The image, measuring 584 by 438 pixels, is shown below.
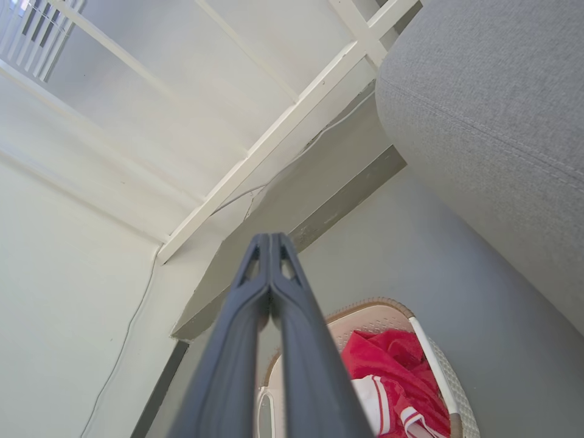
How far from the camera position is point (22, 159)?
68.4 centimetres

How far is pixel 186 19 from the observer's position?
0.653 metres

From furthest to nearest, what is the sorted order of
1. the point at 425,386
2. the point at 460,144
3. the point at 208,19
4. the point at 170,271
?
the point at 170,271 → the point at 208,19 → the point at 425,386 → the point at 460,144

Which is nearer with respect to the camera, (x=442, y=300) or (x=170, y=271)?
(x=442, y=300)

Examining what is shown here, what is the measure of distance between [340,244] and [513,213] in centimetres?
50.3

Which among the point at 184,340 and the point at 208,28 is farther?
the point at 184,340

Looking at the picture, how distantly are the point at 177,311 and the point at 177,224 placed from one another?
294 mm

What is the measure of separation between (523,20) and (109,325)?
104.1cm

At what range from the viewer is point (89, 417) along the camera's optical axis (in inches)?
30.91

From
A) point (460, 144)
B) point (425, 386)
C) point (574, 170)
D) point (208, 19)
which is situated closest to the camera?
point (574, 170)

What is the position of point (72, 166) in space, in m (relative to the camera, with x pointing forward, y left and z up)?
(0.770, 0.618, 0.147)

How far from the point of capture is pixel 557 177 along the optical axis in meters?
0.195

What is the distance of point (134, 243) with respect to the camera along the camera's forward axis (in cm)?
87.7

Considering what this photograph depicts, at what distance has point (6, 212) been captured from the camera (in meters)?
0.676

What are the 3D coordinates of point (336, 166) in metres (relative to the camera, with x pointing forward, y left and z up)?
(0.796, -0.116, 0.136)

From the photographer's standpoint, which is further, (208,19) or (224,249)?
(224,249)

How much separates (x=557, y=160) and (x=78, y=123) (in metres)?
0.839

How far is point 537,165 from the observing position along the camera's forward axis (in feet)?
0.681

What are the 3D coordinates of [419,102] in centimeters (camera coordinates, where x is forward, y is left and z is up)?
(32.4, -13.2, 12.2)

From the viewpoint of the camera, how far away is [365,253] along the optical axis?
66.6 cm

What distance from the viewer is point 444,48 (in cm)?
30.4

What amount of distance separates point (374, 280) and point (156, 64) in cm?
71.2

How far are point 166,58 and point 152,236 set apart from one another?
51.2 centimetres
